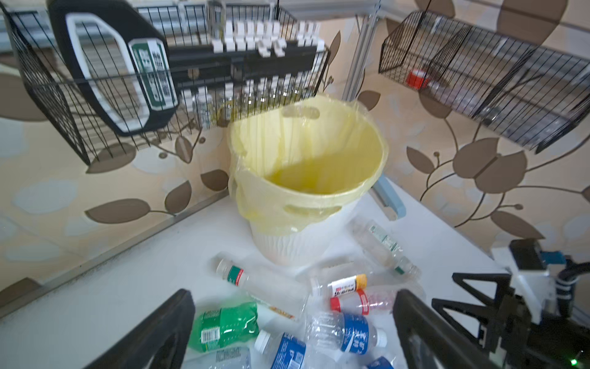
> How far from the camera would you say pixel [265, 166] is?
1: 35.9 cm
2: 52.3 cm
2
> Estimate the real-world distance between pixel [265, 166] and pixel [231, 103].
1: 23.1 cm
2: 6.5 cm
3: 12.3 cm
1
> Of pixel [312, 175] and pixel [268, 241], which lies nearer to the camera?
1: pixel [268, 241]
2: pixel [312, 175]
1
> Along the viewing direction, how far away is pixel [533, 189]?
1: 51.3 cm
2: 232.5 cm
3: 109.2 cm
1
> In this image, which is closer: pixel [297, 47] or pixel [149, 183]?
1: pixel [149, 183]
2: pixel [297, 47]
2
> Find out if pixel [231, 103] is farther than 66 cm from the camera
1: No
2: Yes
1
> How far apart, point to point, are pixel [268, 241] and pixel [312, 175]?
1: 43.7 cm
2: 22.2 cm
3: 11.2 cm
2
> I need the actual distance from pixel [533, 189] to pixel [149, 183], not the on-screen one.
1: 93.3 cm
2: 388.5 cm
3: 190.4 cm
1
